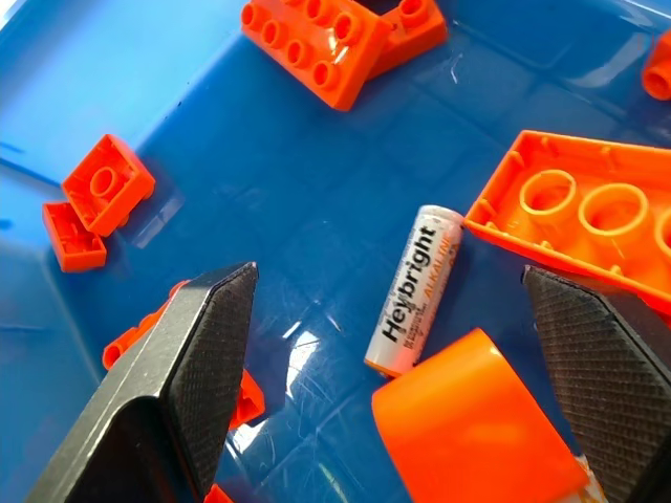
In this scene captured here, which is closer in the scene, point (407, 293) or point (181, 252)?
point (407, 293)

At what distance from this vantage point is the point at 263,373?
145 millimetres

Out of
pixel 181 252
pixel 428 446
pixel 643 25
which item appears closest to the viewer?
pixel 428 446

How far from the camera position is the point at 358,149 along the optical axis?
0.501ft

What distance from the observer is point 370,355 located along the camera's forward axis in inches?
4.91

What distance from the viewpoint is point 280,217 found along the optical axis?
0.160 metres

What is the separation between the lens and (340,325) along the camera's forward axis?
0.455 feet

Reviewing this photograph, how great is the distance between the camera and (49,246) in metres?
0.198

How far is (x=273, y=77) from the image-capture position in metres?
0.175

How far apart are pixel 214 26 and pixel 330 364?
0.163 m

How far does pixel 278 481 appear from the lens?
132 millimetres

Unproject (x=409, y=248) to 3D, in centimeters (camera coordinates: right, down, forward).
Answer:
(2.4, -0.1, 12.5)

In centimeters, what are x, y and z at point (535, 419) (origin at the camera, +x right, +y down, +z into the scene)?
(4.4, 3.6, 8.7)

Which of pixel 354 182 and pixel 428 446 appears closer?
pixel 428 446

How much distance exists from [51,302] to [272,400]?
122 mm

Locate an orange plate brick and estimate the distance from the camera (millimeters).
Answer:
[586,210], 103 millimeters

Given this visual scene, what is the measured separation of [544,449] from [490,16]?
13.8cm

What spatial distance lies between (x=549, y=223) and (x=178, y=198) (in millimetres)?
146

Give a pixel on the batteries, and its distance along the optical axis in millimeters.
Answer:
[414,288], 122 millimeters
